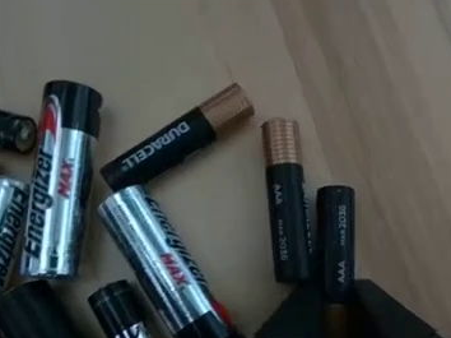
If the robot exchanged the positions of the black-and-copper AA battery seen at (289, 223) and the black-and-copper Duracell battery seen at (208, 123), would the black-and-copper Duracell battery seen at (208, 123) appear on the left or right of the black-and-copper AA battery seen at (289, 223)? Right.
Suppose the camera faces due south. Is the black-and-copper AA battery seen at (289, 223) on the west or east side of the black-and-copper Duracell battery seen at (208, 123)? West.
